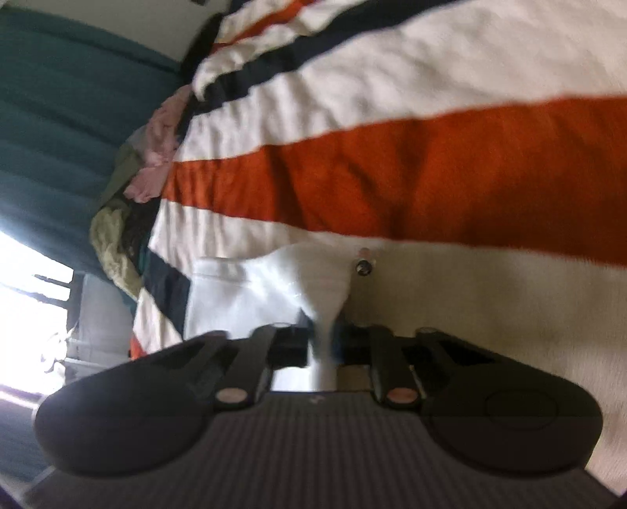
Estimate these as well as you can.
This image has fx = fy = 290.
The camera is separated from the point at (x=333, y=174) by 22 cm.
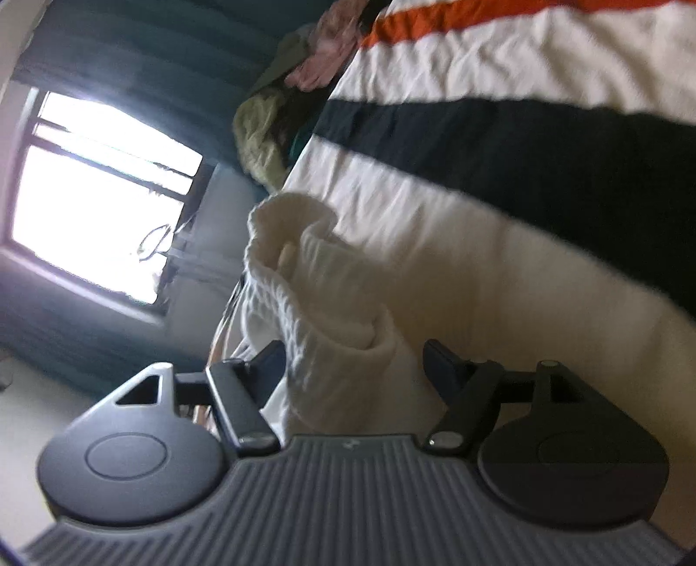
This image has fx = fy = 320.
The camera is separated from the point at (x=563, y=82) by 15 cm.
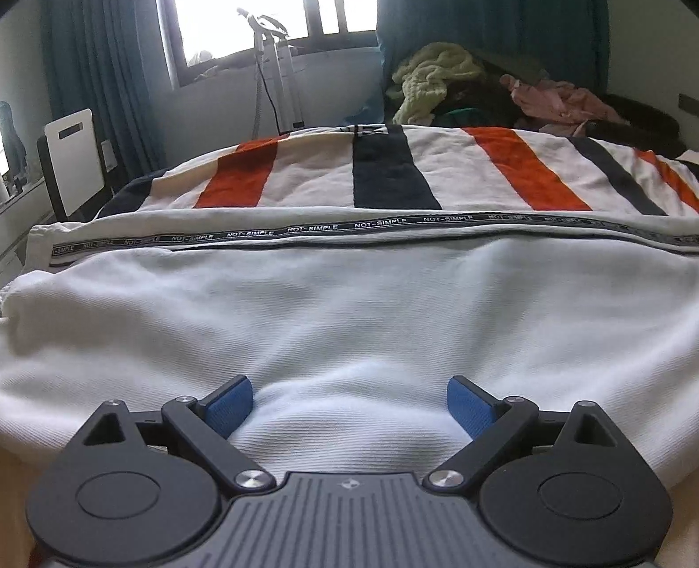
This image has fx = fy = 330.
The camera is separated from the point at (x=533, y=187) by 38 cm.
